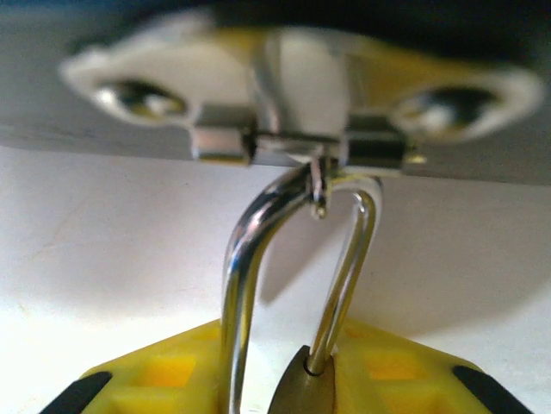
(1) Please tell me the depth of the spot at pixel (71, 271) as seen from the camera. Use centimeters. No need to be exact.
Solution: 11 centimeters
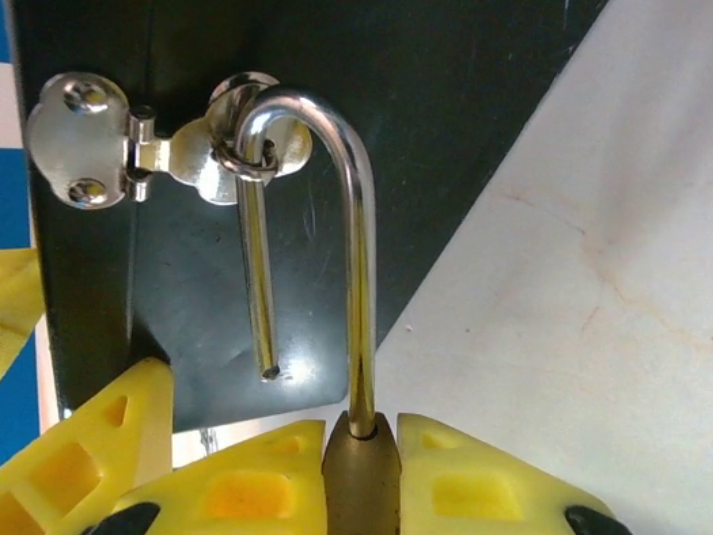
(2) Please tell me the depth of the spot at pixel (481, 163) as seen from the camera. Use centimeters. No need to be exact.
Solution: 10 centimeters
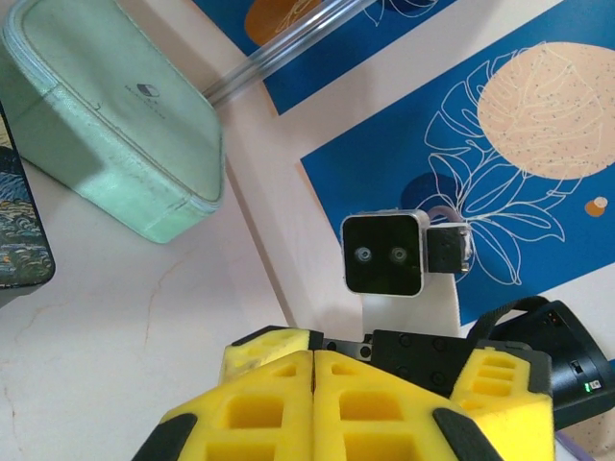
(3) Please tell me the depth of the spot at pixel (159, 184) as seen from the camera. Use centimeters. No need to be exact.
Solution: 39 centimeters
